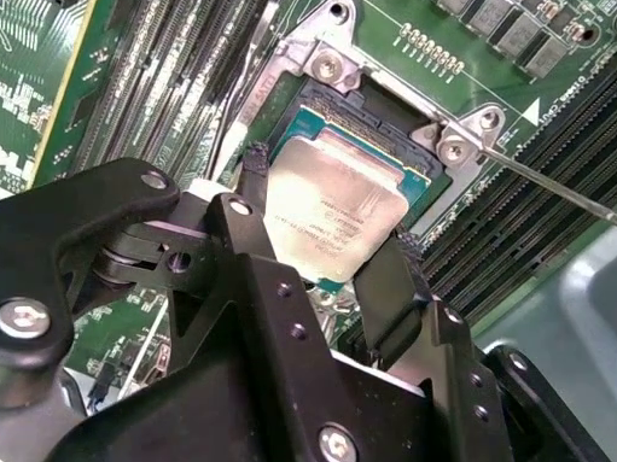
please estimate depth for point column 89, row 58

About 0.117 meters

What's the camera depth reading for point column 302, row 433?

About 0.060 meters

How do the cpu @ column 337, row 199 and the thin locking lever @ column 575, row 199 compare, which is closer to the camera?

The thin locking lever

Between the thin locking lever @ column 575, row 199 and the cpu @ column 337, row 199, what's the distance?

About 0.061 meters

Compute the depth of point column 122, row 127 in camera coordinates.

About 0.148 meters

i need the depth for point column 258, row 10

About 0.132 meters

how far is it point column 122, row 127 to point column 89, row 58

About 0.033 meters

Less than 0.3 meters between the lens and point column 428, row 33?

Yes

